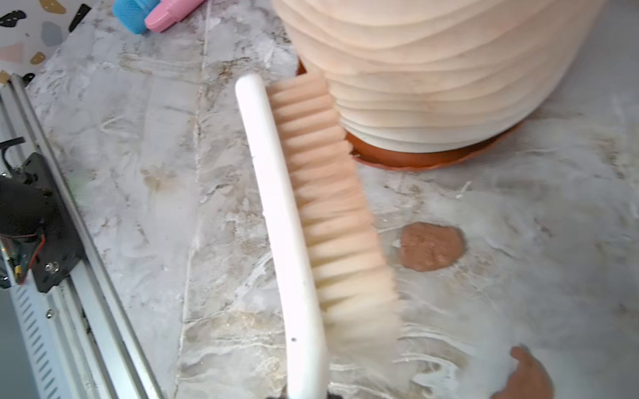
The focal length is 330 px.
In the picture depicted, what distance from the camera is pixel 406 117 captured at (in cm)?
21.3

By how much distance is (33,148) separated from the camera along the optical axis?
18.72 inches

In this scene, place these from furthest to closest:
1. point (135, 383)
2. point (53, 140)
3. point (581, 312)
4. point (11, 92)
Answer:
point (11, 92) > point (53, 140) > point (135, 383) > point (581, 312)

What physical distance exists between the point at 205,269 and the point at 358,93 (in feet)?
0.70

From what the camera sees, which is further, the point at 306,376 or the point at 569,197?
the point at 569,197

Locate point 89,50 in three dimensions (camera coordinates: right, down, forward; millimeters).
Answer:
(-354, -212, 509)

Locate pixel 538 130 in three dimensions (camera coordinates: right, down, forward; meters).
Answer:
(0.165, -0.047, 0.262)

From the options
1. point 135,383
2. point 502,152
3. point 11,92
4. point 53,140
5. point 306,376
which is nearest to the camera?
point 306,376

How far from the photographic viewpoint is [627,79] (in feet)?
0.83

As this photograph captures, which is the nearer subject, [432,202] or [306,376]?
[306,376]

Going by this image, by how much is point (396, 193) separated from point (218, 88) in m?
0.24

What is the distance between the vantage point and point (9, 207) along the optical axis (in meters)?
0.36

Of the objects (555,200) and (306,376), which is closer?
(306,376)

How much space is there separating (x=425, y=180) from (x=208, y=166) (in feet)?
0.73

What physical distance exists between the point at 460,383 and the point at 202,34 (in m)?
0.45

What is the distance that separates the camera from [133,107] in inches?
16.96

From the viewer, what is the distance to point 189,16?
451mm

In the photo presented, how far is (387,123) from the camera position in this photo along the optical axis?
0.22m

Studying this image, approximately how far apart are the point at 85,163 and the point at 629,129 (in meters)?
0.56

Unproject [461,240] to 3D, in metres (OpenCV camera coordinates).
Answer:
(0.106, 0.030, 0.252)

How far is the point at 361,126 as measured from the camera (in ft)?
0.80

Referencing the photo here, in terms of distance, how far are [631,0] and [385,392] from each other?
0.33 m

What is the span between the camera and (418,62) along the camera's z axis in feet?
0.55
